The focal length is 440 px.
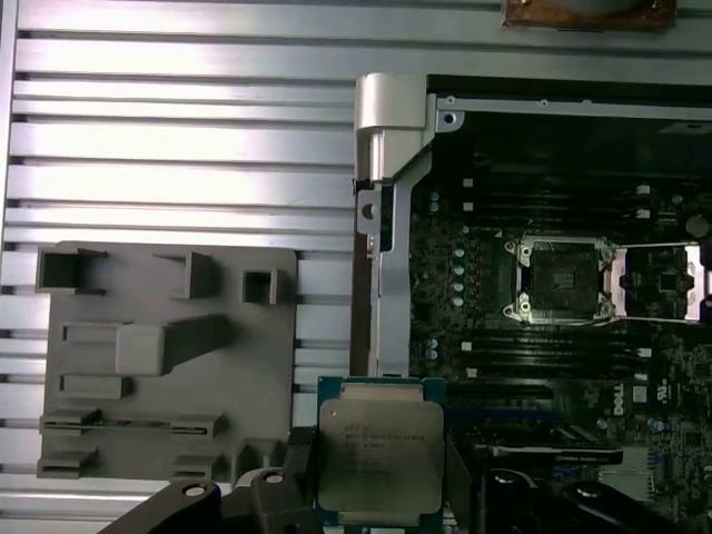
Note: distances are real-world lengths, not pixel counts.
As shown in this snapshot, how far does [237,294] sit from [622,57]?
419 mm

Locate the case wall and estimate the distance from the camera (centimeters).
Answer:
(379, 223), 24.5 centimeters

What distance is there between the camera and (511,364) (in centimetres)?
37.3

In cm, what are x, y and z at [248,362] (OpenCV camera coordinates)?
(-9.3, 8.0, 38.9)

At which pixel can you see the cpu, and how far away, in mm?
(382, 451), 149 mm

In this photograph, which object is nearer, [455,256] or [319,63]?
[455,256]

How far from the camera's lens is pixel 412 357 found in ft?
1.226

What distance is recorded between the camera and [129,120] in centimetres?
40.6

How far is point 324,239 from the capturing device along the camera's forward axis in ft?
1.314

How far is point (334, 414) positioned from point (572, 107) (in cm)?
20.0

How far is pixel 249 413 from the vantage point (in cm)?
38.7

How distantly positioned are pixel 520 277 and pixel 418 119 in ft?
0.649

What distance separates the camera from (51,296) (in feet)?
1.284

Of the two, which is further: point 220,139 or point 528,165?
point 220,139

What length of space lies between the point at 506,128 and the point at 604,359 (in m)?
0.230

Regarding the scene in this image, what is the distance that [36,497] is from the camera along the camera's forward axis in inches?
15.31

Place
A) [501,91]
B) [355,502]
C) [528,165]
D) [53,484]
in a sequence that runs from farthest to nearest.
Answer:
[53,484] > [528,165] > [501,91] > [355,502]

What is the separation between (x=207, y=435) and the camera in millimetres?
363

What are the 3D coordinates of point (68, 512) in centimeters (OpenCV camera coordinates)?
(-25.4, 21.4, 38.8)
